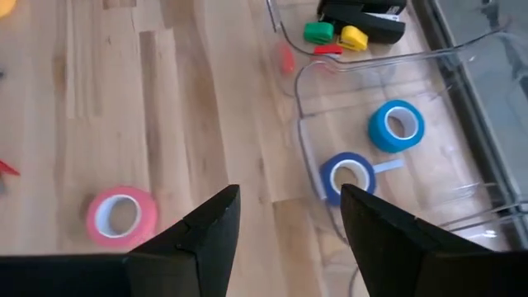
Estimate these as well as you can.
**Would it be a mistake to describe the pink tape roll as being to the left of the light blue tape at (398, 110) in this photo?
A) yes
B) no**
B

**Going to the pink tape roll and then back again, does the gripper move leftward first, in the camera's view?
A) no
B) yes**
B

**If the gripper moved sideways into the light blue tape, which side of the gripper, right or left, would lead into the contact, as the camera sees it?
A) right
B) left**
A

